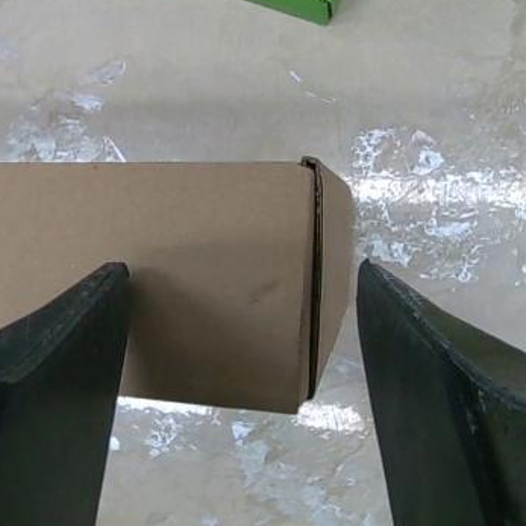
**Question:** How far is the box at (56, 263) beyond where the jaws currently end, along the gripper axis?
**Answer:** 8 millimeters

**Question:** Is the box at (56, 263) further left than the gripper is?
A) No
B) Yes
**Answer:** B)

